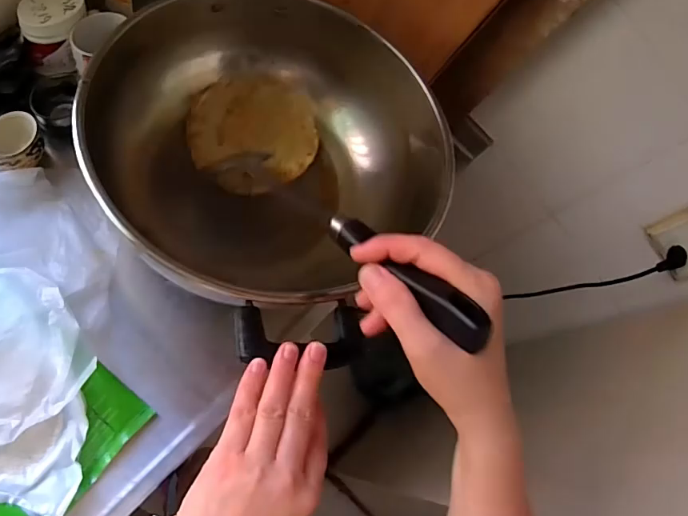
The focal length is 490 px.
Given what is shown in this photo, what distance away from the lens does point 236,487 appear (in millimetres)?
265

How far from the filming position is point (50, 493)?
0.409 m

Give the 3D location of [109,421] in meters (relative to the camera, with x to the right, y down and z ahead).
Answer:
(-0.249, 0.173, 0.466)

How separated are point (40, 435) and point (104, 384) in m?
0.094

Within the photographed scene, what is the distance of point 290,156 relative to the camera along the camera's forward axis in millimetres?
545

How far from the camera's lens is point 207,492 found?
0.886 feet

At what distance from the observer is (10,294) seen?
440mm

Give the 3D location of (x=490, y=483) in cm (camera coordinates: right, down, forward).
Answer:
(10.1, 13.8, 28.5)

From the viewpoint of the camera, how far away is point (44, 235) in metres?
0.498

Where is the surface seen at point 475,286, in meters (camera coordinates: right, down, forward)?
(0.075, 0.014, 0.273)

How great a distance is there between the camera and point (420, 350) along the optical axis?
273 millimetres

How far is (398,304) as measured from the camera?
0.275 metres

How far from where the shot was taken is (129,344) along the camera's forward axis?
51.0cm

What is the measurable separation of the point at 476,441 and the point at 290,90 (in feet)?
1.437
